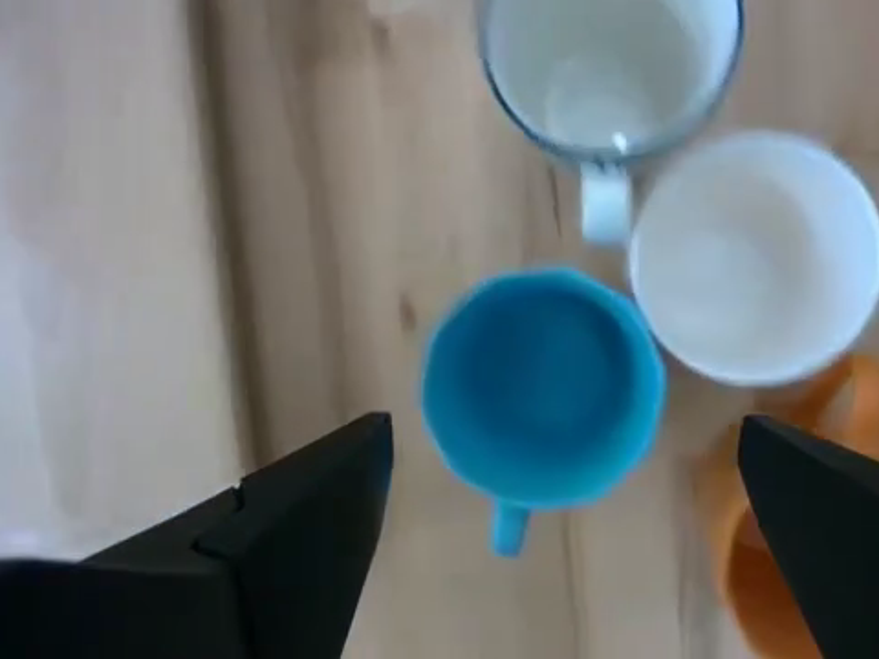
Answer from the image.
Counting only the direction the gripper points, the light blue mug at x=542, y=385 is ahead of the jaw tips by 177 millimeters.
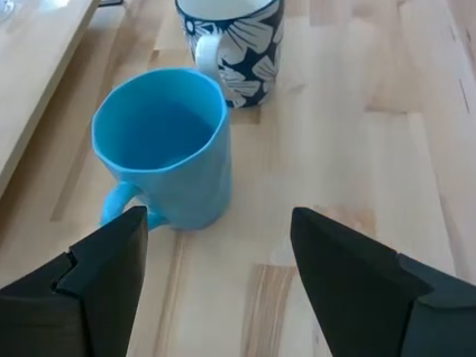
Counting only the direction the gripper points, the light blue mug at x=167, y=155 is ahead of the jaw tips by 194 millimeters.
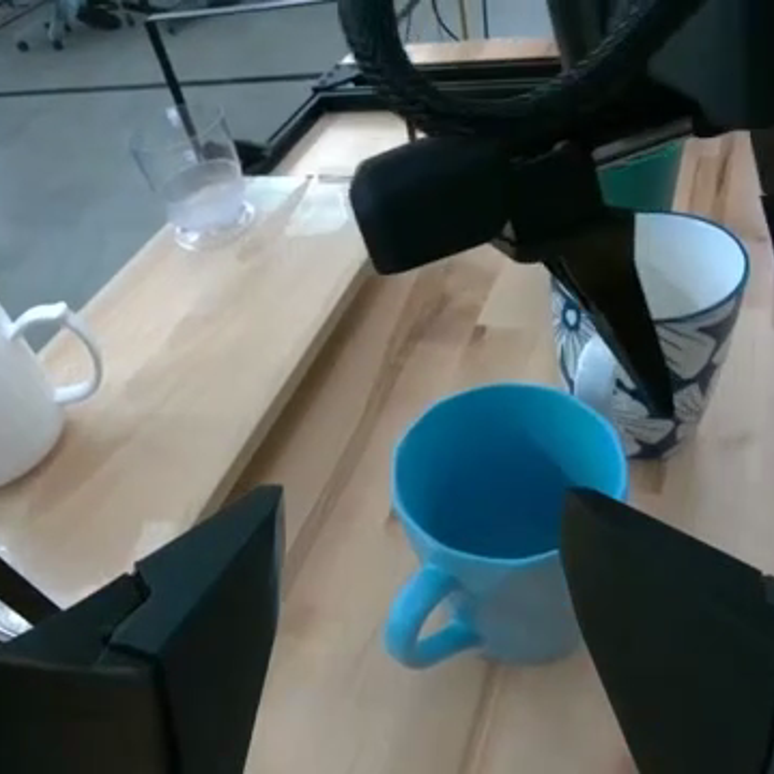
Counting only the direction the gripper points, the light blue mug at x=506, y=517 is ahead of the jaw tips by 199 millimeters.
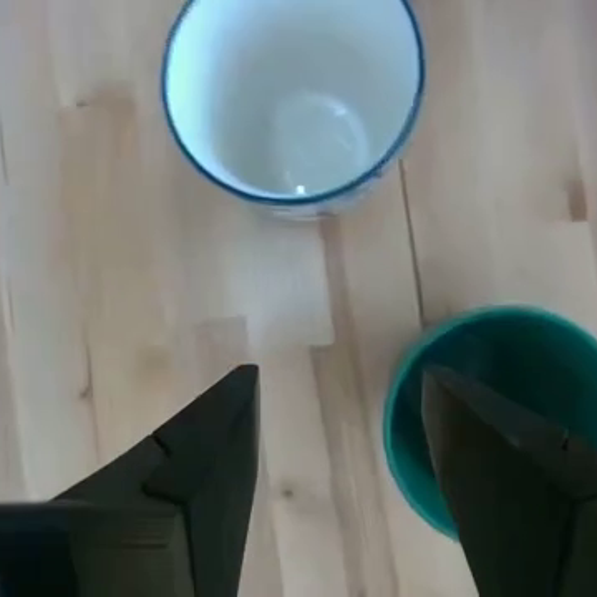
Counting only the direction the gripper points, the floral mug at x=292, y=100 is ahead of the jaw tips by 197 millimeters.
